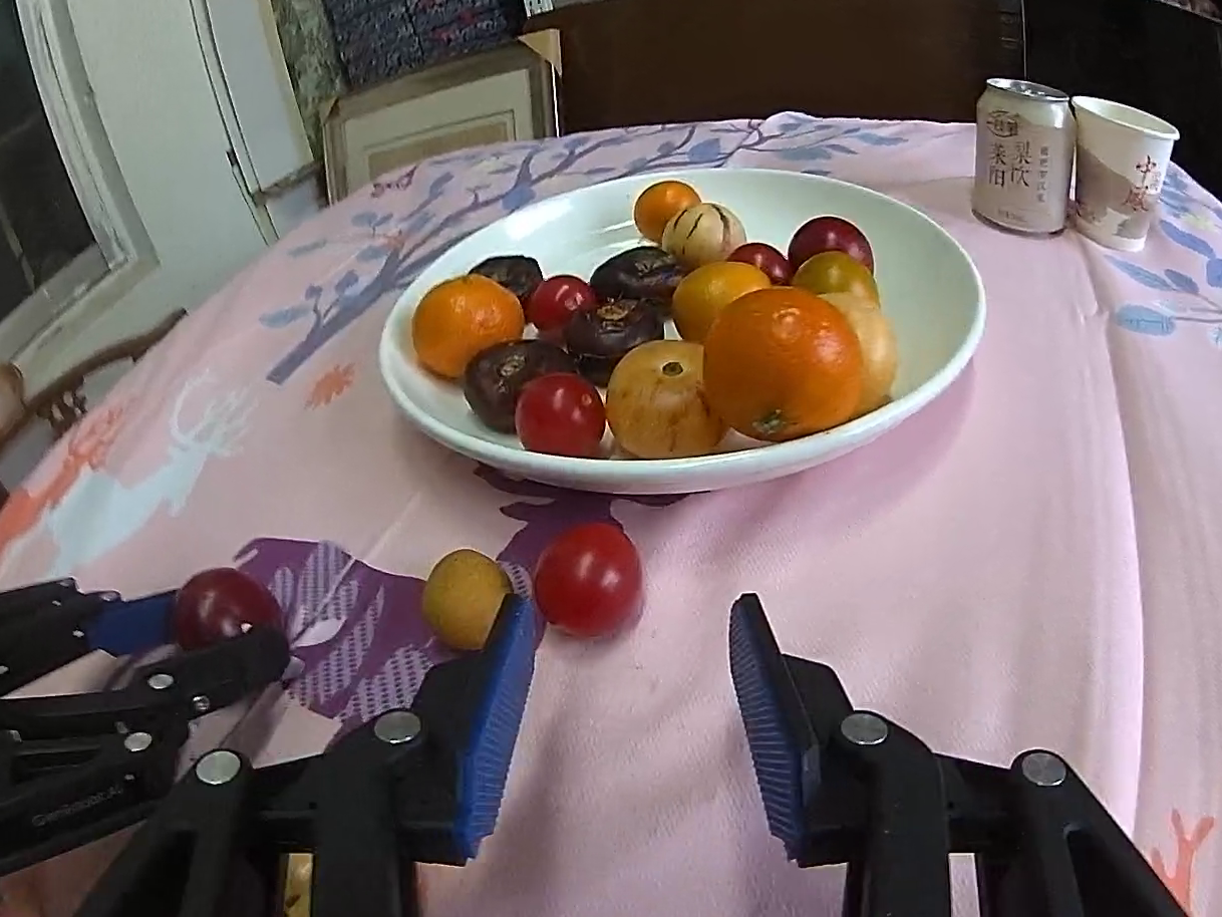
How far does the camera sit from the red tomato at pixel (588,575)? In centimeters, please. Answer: 15.7 cm.
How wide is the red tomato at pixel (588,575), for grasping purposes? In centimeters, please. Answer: 2.8 cm.
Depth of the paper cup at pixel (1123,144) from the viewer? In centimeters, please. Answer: 23.1 cm.
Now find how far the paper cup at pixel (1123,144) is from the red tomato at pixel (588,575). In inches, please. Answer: 14.2 in.
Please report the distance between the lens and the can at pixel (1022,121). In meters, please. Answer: 0.261 m.
